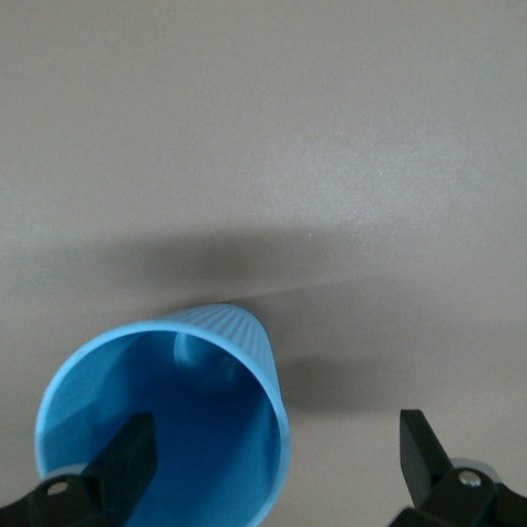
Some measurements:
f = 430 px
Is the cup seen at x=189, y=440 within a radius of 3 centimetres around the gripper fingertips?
No
